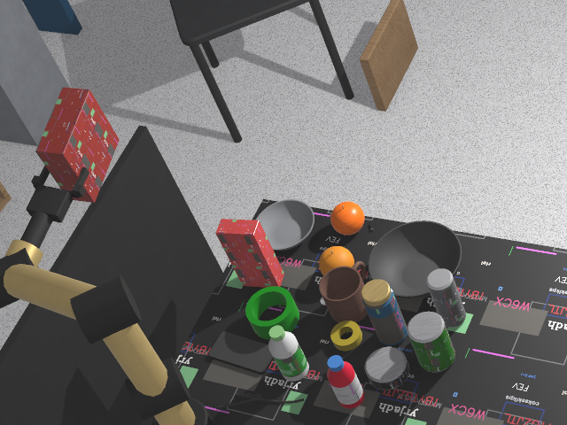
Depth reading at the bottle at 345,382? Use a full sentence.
From the lens, the bottle at 345,382 is about 3.0 meters away.
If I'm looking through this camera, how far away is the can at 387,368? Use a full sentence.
The image puts the can at 387,368 at a depth of 3.0 meters.
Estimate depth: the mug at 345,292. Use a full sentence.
The mug at 345,292 lies at roughly 3.2 meters from the camera.
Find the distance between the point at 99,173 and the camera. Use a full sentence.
The camera sees the point at 99,173 at a depth of 3.3 meters.
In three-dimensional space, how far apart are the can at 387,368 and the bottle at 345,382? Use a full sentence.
From the can at 387,368 to the bottle at 345,382 it is 0.1 meters.
